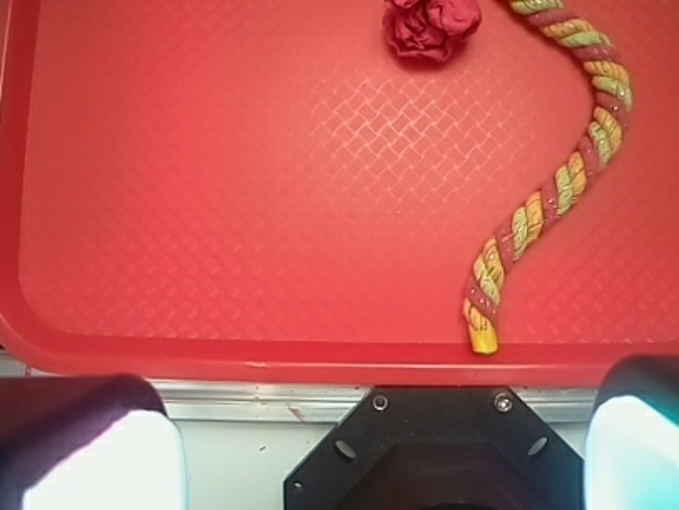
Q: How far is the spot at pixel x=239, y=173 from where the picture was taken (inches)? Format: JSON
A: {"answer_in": 11.3}
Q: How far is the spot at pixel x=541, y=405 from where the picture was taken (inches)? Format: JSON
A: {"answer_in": 10.9}
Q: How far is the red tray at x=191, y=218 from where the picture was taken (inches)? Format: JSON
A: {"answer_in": 11.3}
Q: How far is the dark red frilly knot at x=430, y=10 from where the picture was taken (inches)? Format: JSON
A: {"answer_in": 9.8}
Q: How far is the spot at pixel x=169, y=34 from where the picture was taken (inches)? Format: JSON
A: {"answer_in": 11.4}
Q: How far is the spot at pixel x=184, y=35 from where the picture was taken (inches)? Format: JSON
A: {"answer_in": 11.4}
